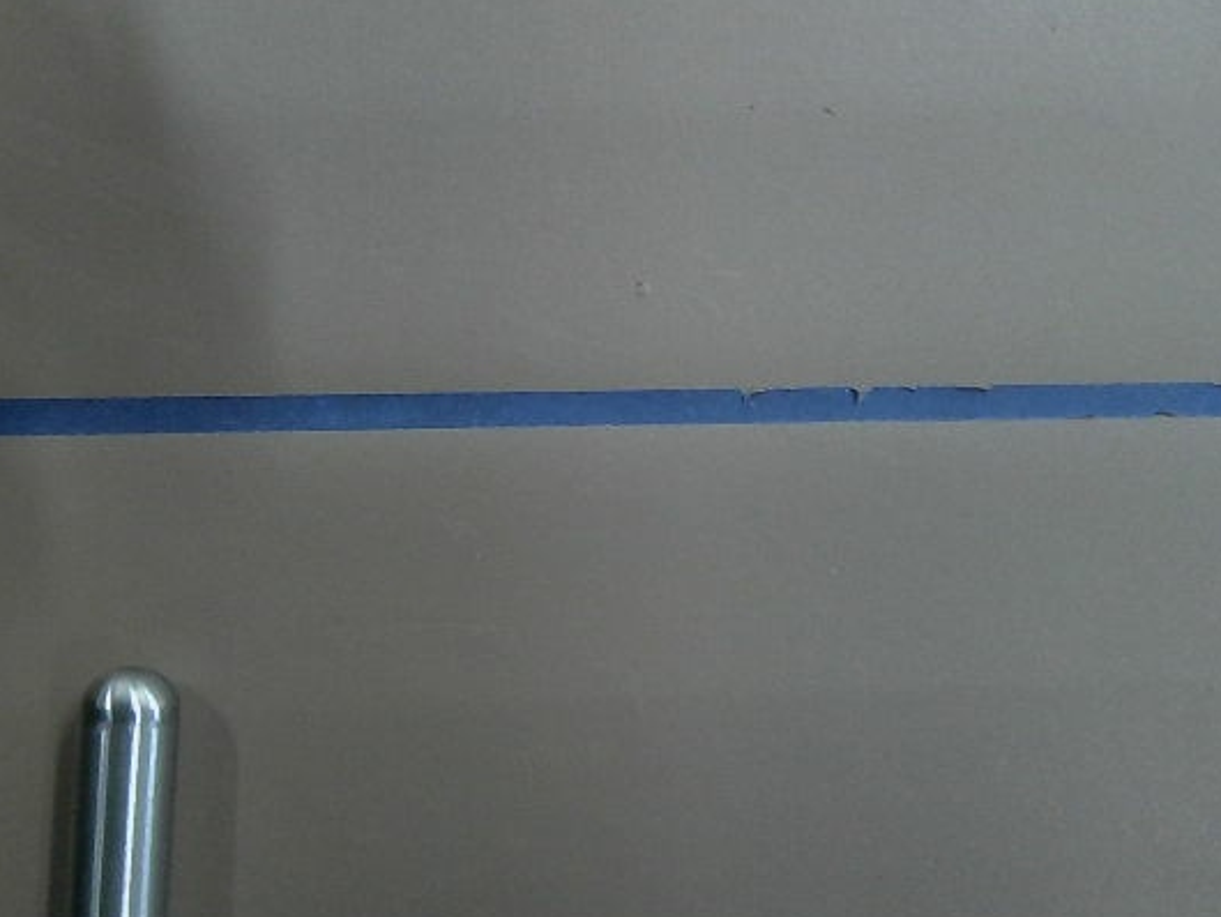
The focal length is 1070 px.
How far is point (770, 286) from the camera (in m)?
0.298
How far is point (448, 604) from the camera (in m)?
0.295
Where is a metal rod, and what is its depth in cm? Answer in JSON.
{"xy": [132, 706], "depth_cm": 27.4}
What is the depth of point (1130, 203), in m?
0.302
